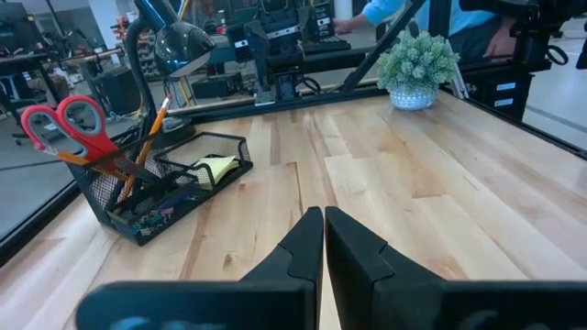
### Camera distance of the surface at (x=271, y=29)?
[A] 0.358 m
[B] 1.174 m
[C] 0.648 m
C

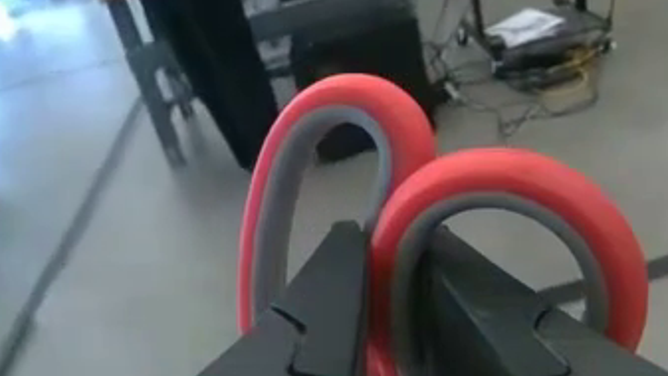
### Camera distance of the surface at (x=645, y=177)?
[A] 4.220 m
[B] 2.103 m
B

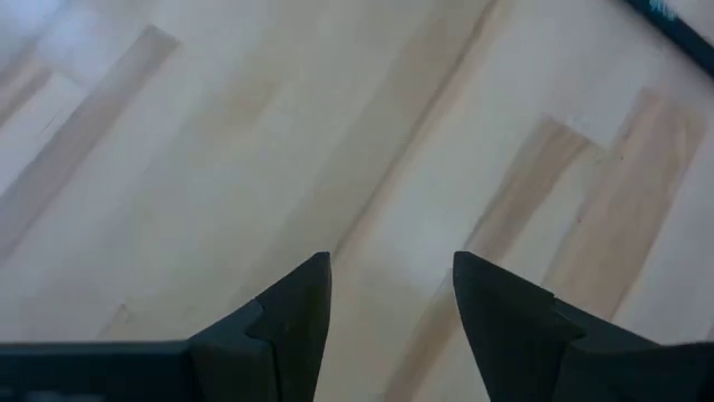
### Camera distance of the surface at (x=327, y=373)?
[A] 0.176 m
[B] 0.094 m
A

